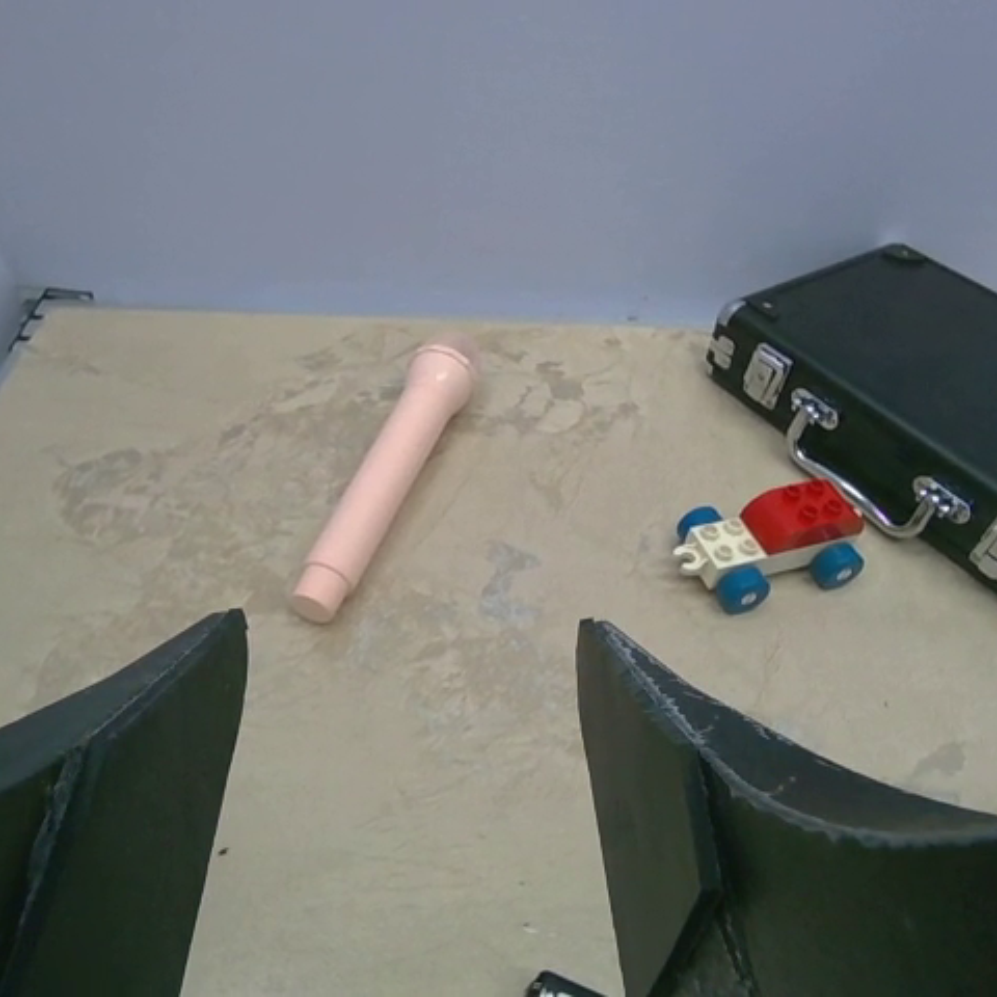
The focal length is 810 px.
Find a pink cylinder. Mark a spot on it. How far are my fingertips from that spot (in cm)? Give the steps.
Where the fingertips would meet: at (410, 639), depth ~ 14.8 cm
Pink cylinder: at (445, 368), depth ~ 53.2 cm
Forward = object depth - fingertip depth = 53.2 - 14.8 = 38.4 cm
Right of the fingertips ~ 0.2 cm
Down from the fingertips ~ -11.4 cm
Total distance = sqrt(forward**2 + right**2 + down**2) = sqrt(38.4**2 + 0.2**2 + (-11.4)**2) = 40.1 cm
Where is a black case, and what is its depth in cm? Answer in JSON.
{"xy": [910, 385], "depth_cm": 50.9}
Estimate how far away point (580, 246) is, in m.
0.64
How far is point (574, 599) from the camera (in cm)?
45.7
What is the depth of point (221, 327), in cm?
62.6
